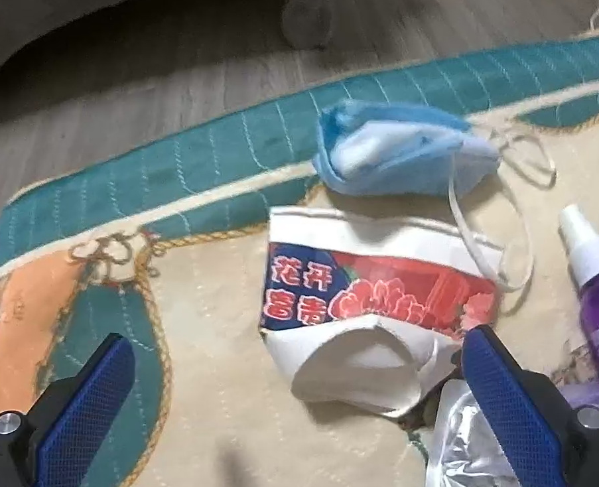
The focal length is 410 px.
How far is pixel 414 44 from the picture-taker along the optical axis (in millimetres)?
584

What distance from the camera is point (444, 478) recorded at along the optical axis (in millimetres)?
129

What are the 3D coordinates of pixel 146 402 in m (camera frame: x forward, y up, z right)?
(0.160, -0.070, -0.067)

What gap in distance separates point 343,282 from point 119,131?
540mm

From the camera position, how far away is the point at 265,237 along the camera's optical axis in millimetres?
186

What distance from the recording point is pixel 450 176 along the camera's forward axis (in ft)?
0.559

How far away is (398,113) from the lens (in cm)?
15.4

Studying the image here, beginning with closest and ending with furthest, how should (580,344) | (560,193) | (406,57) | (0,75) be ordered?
(580,344) → (560,193) → (406,57) → (0,75)

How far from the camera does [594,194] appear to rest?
0.576 ft

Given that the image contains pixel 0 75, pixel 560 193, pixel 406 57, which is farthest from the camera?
pixel 0 75

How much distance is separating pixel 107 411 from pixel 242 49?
64.6 cm

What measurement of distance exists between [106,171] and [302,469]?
0.180m

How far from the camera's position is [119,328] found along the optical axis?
17.5cm

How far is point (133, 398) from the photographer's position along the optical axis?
0.161 meters

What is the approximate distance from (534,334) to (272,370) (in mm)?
114

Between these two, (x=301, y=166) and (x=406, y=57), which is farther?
(x=406, y=57)

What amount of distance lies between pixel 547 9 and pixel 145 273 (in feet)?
2.846

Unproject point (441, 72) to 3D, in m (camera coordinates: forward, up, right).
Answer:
(0.208, 0.096, 0.081)

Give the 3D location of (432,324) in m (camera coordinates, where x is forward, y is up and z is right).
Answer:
(0.145, -0.030, 0.050)

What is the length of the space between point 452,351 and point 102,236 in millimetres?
169

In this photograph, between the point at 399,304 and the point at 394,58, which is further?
the point at 394,58

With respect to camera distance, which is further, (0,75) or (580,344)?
(0,75)

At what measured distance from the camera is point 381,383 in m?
0.135
